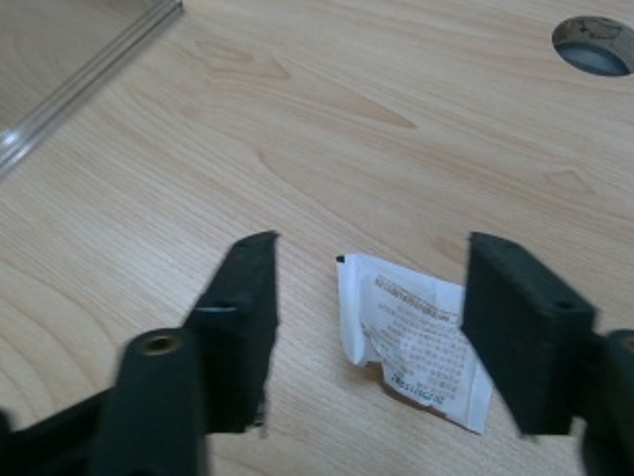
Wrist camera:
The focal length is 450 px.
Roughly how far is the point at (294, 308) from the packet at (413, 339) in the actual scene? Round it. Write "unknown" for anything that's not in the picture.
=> 0.05m or so.
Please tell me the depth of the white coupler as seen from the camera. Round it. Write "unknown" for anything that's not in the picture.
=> unknown
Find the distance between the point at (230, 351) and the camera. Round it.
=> Depth: 0.07m.
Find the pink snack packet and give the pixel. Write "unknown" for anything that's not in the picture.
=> unknown
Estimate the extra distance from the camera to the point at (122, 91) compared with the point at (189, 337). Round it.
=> Estimated 0.17m.
